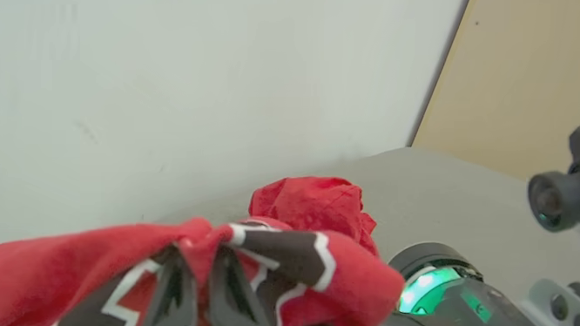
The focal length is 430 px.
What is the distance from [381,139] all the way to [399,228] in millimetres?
801

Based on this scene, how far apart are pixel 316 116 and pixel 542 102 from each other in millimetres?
584

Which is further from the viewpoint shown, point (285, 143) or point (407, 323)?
point (285, 143)

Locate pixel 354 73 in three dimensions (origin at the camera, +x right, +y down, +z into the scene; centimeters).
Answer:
(15.9, -22.7, 120.9)

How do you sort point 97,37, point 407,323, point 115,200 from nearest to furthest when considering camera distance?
point 407,323
point 97,37
point 115,200

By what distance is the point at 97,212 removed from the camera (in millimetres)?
648

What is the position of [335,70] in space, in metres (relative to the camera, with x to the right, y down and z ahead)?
(0.103, -0.221, 1.118)

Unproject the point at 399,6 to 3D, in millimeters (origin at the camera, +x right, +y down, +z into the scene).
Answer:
(273, -402, 1257)

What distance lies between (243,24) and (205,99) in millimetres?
145

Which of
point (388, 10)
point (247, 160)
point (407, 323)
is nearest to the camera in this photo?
point (407, 323)

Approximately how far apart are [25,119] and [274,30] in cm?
51.0

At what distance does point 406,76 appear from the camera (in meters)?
1.39

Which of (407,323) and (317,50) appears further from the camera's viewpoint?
(317,50)

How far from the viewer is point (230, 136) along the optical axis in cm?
87.4

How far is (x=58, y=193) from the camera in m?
0.58

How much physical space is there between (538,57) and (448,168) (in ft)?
1.40

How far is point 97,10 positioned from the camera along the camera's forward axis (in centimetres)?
55.2

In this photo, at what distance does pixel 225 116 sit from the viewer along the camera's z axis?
83.9 cm

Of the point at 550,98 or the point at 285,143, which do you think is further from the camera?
the point at 550,98

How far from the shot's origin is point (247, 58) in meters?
0.83

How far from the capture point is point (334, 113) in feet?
3.95

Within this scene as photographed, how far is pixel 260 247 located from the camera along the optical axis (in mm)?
106

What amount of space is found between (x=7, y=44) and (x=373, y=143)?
46.97 inches
